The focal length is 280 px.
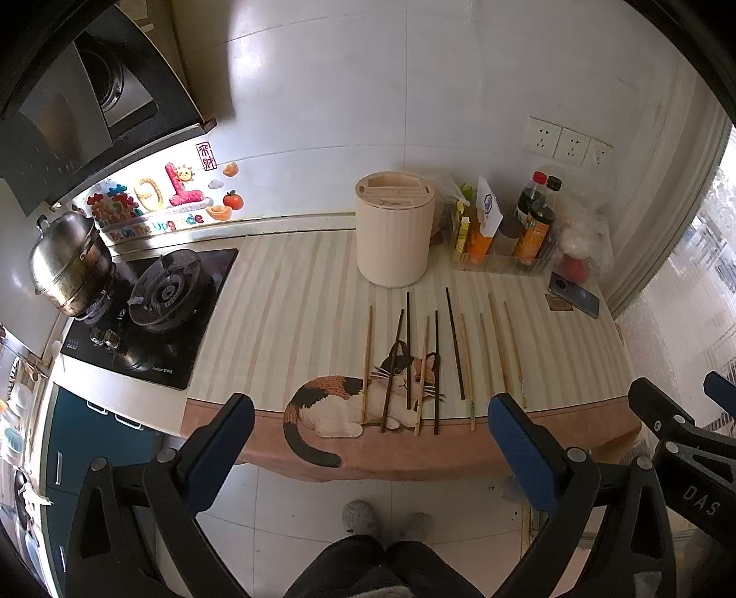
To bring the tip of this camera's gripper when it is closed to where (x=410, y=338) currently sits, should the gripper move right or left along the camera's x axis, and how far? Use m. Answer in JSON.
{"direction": "right", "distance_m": 0.080}

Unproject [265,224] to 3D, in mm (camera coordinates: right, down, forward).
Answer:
(-267, -214, 696)

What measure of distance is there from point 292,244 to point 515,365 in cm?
56.5

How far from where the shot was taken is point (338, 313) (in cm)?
56.2

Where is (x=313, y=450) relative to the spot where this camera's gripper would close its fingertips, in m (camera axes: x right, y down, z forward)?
(-0.085, 0.197, 0.279)

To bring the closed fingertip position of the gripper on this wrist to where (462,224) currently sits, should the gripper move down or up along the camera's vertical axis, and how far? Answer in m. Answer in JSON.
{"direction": "up", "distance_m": 0.196}

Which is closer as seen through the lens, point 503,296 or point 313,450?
point 313,450

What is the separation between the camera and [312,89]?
1.468 ft

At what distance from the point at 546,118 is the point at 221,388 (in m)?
0.876

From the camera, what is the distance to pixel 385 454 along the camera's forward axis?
40.5 cm

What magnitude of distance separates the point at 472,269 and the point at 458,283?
5.0cm

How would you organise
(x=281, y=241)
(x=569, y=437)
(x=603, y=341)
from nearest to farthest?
(x=569, y=437) → (x=603, y=341) → (x=281, y=241)

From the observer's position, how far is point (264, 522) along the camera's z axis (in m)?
0.972

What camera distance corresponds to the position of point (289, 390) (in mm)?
476

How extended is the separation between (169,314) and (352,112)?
59.8 cm

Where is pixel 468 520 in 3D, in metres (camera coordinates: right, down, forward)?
(0.454, 0.954, 0.940)

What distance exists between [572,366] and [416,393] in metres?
0.327

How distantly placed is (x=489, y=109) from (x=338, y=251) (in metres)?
0.473

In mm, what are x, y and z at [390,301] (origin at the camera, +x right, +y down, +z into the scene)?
(48, -8, 573)

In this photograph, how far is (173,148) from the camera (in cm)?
51.9

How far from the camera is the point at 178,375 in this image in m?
0.480

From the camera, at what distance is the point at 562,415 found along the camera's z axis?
1.306ft

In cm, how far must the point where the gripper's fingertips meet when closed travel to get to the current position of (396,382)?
36.1

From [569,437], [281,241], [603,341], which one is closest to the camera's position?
[569,437]

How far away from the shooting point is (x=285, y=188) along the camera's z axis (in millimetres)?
632
